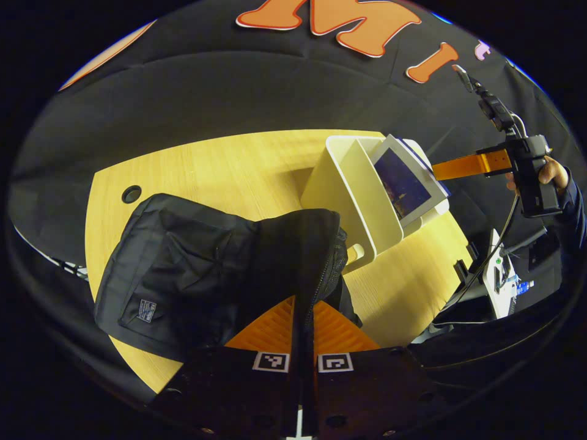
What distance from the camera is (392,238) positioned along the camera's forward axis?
34.9 cm

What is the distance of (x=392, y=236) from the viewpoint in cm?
34.8

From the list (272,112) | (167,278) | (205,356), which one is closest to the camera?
(205,356)

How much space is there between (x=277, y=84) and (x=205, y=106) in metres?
0.18

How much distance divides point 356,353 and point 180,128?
1.859ft

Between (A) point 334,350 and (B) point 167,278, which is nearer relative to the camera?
(A) point 334,350

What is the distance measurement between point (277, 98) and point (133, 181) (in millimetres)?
454

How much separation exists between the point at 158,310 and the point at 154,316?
0.02 meters

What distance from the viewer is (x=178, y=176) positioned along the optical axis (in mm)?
427

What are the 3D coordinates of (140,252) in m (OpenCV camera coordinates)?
(-0.261, 0.060, 0.254)

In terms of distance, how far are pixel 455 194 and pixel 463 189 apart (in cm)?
8.5

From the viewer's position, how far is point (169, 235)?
29.9cm

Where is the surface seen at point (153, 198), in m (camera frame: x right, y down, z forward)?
(-0.263, -0.047, 0.297)

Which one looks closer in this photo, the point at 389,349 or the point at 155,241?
the point at 389,349

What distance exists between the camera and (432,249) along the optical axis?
531 millimetres

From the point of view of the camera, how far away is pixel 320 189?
0.38 m

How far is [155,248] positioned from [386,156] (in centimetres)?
48.6

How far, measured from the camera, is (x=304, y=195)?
17.40 inches

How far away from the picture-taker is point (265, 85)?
0.36 meters

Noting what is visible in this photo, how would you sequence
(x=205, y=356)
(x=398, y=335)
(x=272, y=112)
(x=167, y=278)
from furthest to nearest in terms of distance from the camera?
(x=272, y=112) > (x=398, y=335) > (x=167, y=278) > (x=205, y=356)

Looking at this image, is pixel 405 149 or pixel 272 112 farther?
pixel 272 112

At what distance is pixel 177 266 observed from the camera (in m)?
0.29

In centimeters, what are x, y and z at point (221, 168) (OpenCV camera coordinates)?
(-18.9, -15.1, 47.0)
